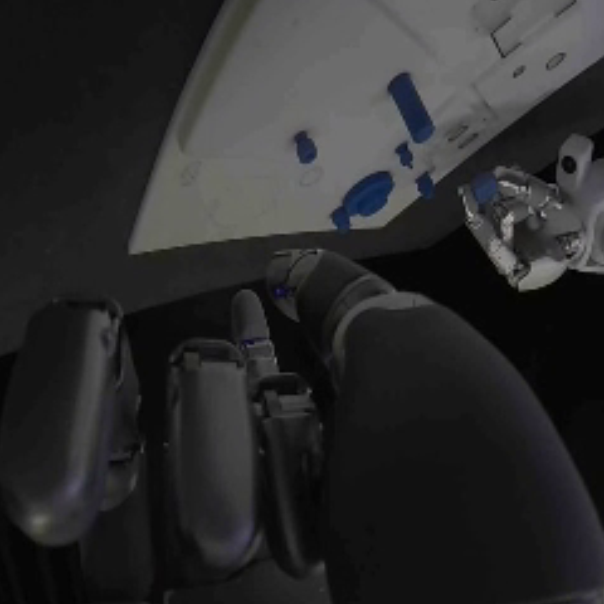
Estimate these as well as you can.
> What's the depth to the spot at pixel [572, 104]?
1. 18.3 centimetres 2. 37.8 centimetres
2
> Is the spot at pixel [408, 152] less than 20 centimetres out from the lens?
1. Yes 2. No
2
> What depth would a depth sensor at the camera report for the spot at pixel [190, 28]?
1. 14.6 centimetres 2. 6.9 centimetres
1
